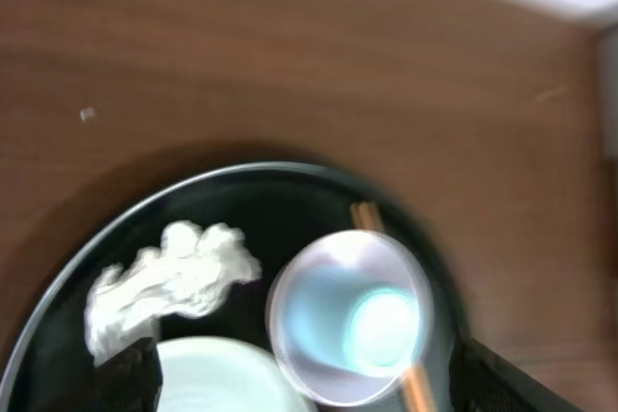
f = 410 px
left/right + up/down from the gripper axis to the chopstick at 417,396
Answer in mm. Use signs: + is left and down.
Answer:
(-96, 226)
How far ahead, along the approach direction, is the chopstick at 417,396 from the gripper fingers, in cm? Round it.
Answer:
18
